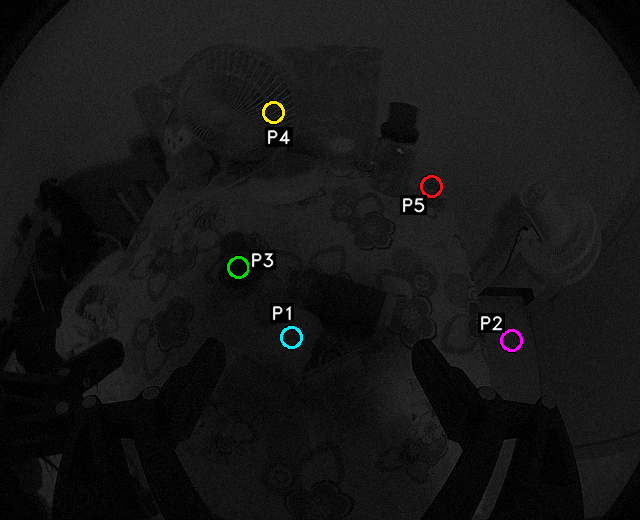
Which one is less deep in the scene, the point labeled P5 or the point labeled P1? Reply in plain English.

Going with the point labeled P1.

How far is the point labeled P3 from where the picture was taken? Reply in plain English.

That's 36.3 cm.

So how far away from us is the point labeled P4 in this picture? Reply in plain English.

I'd say 27.3 cm.

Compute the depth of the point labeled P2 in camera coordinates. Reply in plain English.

Around 96.9 cm.

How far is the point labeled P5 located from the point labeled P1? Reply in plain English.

Close to 44.8 cm.

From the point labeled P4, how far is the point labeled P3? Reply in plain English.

Roughly 23.1 cm in a straight line.

